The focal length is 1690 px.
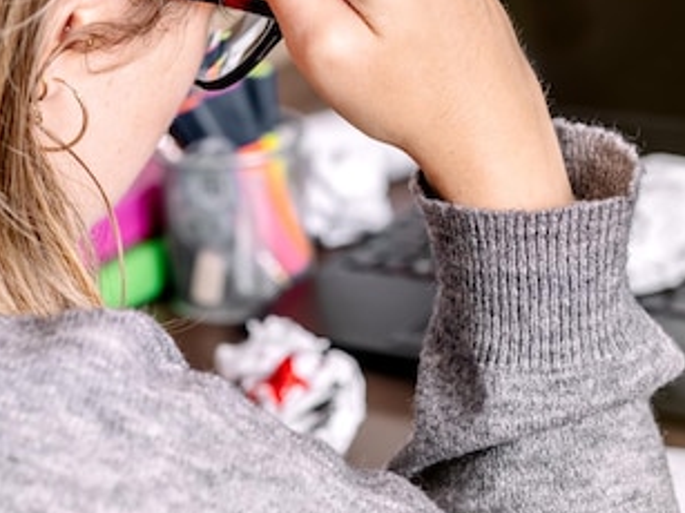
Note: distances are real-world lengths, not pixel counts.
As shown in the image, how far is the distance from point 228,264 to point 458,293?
476mm

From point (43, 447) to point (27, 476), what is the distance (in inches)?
0.4

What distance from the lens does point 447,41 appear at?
30.9 inches

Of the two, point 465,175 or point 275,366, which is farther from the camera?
point 275,366

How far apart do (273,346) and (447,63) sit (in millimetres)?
367

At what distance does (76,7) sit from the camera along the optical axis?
68cm

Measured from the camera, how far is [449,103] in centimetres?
80

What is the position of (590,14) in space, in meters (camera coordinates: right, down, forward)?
(0.20, -0.19, 1.34)

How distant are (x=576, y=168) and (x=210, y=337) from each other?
425 mm

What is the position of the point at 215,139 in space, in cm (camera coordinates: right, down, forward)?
(-10, -9, 128)

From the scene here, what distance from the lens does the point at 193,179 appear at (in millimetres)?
1249

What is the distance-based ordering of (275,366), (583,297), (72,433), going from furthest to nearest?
(275,366)
(583,297)
(72,433)

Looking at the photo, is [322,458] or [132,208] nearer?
[322,458]

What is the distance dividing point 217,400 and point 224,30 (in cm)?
23

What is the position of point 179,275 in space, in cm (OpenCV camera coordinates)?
(-12, 1, 127)

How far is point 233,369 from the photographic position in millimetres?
1104

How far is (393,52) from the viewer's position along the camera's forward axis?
2.56 feet

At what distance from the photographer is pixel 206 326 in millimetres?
1230

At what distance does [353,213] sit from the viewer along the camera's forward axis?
1.35m

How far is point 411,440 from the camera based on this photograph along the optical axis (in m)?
0.82

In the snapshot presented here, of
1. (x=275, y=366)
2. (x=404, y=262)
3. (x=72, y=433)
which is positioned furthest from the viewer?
(x=404, y=262)

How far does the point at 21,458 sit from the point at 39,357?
4 centimetres

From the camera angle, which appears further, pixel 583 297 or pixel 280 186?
pixel 280 186
